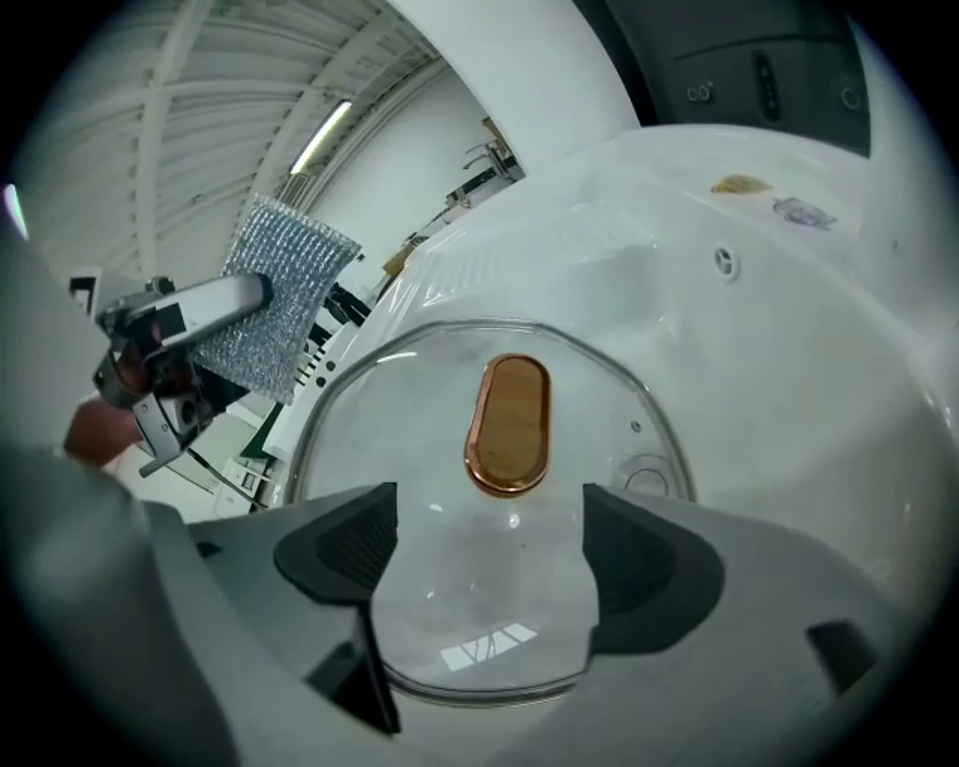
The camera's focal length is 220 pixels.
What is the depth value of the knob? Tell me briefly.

0.096m from the camera.

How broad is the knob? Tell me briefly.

It's about 0.035m across.

